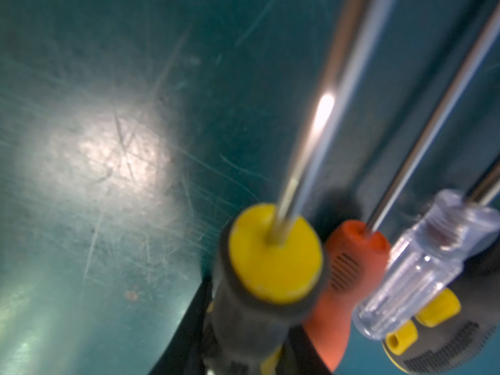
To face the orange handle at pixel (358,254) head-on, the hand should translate 4 cm to the right and 4 cm up.
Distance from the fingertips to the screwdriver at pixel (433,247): 8 cm.
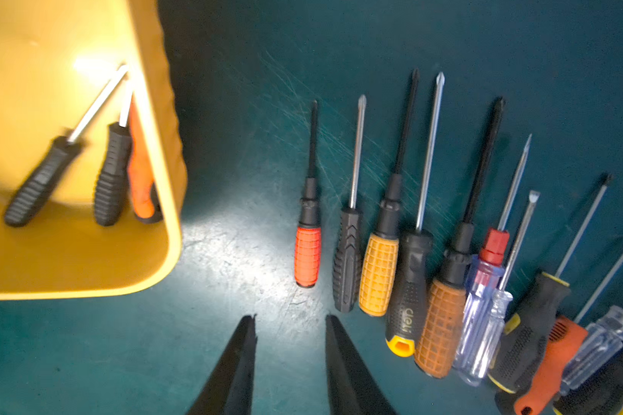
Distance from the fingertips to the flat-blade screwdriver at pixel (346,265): 10 cm.
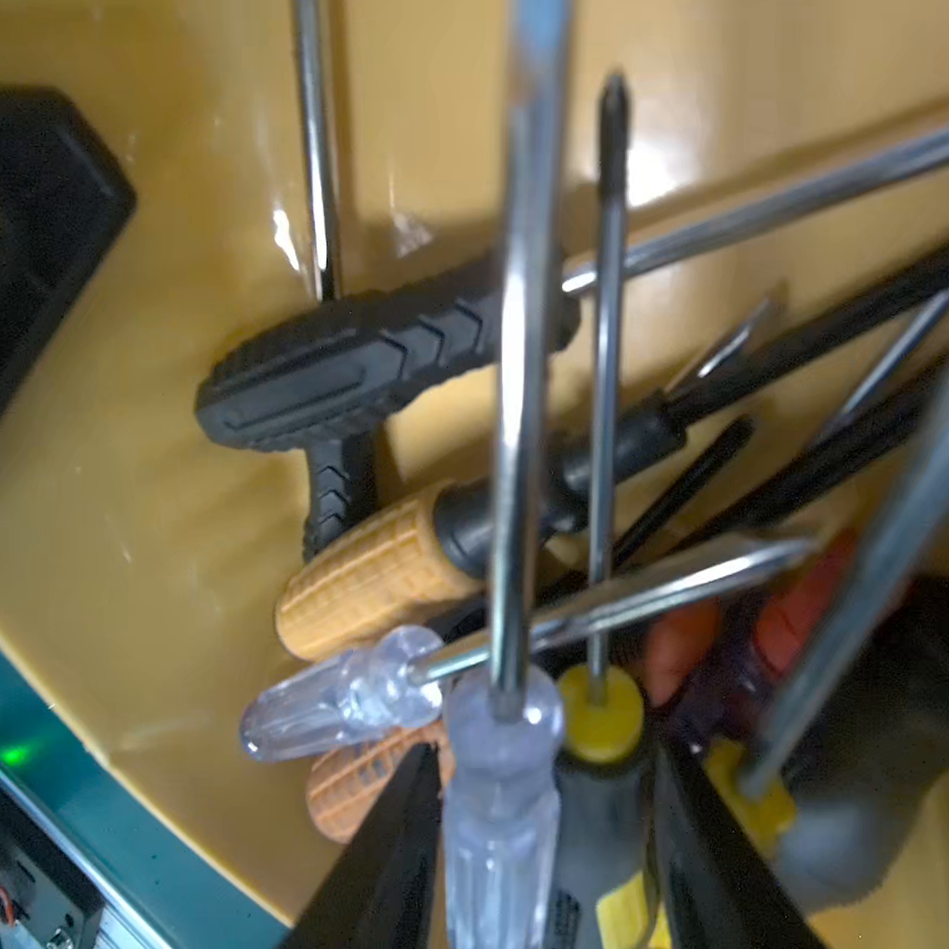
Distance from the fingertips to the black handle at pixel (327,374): 8 cm.
